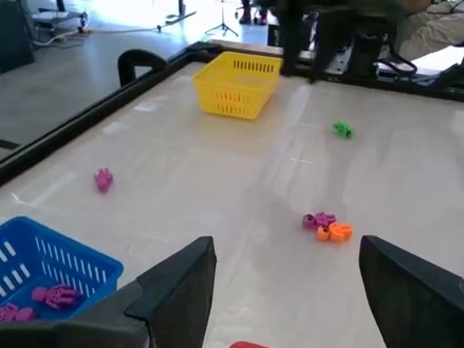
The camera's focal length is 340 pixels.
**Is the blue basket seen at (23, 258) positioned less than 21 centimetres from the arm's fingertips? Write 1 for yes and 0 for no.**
0

